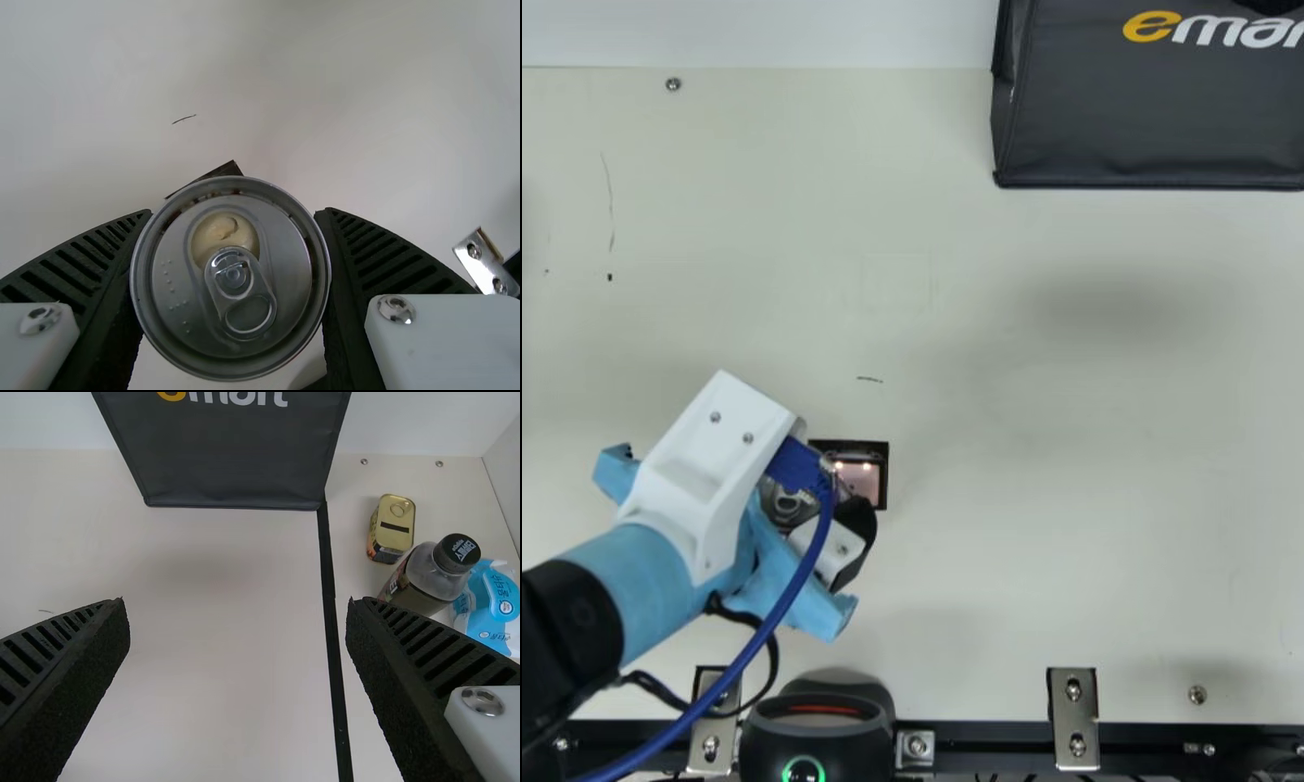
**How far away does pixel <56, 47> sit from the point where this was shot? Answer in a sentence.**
Pixel <56, 47> lies at roughly 11.5 inches from the camera.

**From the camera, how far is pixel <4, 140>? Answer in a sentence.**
From where the picture was taken, pixel <4, 140> is about 10.7 inches away.

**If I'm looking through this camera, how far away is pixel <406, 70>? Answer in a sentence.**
The range from the camera to pixel <406, 70> is 12.8 inches.

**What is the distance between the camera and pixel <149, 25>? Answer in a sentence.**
In this image, the depth of pixel <149, 25> is roughly 12.0 inches.

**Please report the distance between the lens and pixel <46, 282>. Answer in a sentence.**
The distance from the camera to pixel <46, 282> is 3.2 inches.

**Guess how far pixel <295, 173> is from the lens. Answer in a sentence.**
The z-distance from the camera to pixel <295, 173> is 11.5 inches.

